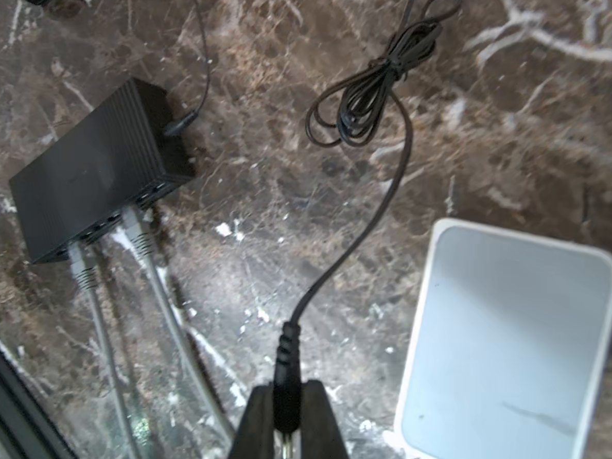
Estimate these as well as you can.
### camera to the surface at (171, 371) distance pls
roughly 0.243 metres

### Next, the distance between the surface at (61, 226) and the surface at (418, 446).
roughly 0.252 metres

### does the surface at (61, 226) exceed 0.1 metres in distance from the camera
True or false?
true

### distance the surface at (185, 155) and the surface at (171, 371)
roughly 0.140 metres

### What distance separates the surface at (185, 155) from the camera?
roughly 0.227 metres

